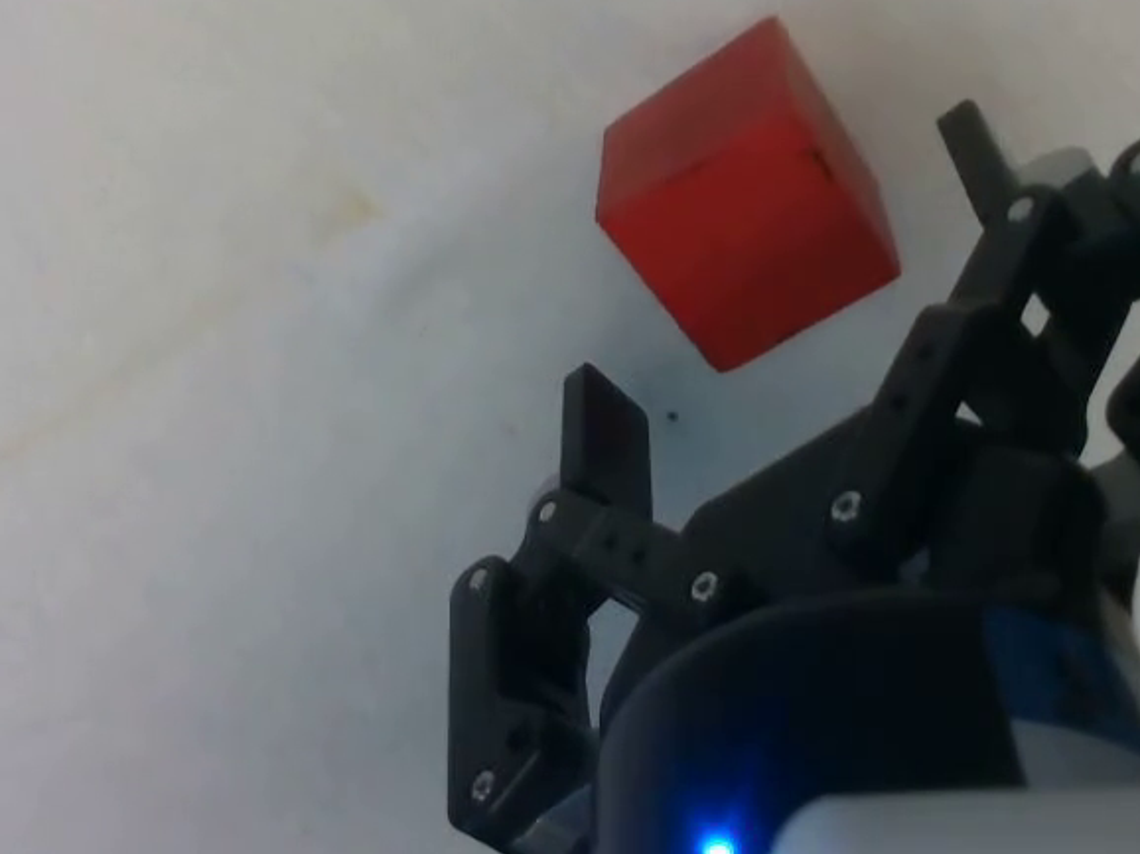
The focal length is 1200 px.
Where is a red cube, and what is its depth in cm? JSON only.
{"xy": [738, 200], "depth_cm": 25.0}
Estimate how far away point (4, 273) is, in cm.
32.4
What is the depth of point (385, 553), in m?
0.380
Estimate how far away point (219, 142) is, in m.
0.301
